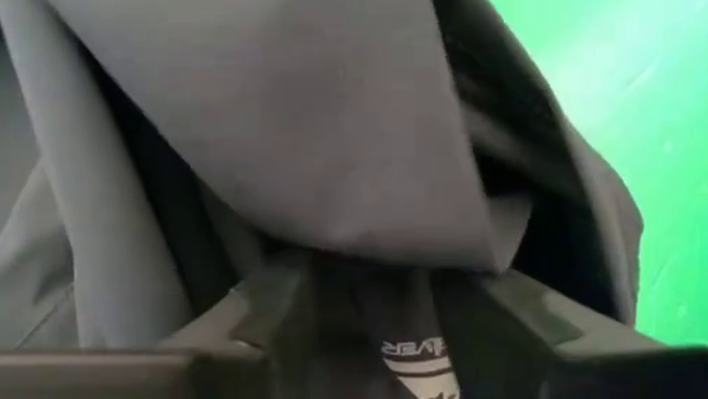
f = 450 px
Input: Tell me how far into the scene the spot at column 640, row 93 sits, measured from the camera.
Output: Depth: 189 millimetres.
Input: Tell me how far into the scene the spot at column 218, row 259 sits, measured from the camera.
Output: Depth: 111 millimetres.
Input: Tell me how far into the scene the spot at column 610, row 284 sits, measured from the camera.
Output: Depth: 108 millimetres.
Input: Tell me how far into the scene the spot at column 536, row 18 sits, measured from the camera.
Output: Depth: 192 millimetres.
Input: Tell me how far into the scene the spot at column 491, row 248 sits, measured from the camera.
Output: Depth: 83 millimetres.
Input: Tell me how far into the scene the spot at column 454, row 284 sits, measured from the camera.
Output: Depth: 86 millimetres.
